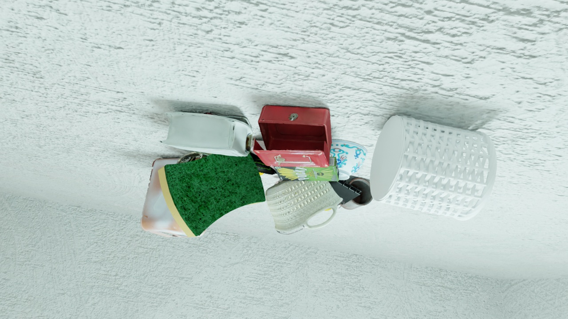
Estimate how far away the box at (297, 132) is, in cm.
91.0
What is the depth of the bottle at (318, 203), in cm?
152.2
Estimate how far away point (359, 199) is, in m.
1.283
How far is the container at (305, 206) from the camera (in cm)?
112.6
